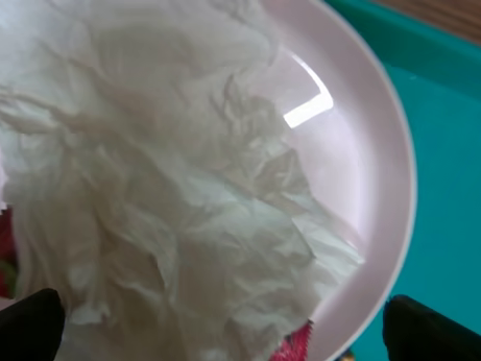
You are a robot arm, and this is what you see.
[INFO] the round pale plate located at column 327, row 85 depth (from camera): 14 cm
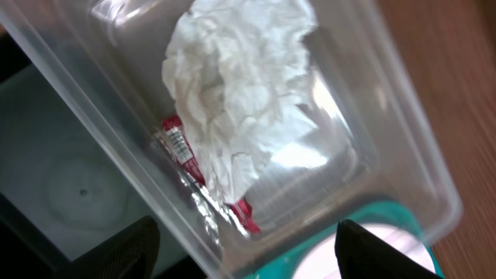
[INFO] the red wrapper located at column 181, row 150 depth (from camera): 23 cm
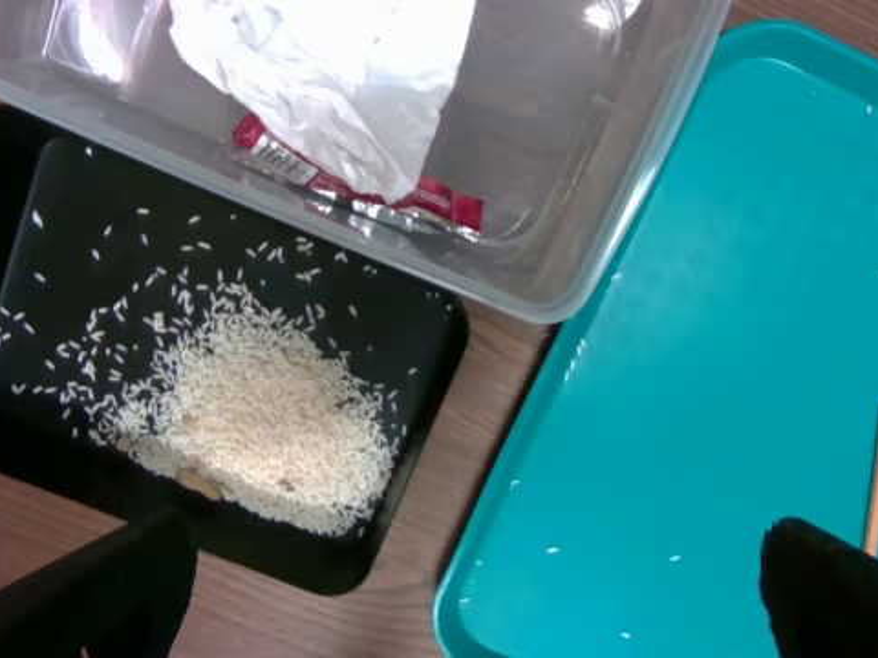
[INFO] the black tray located at column 0, row 432 depth (from camera): 35 cm
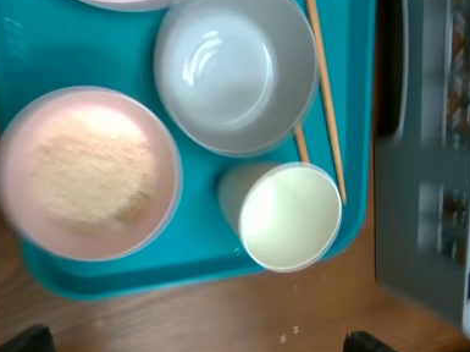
[INFO] the pinkish bowl located at column 72, row 245 depth (from camera): 29 cm
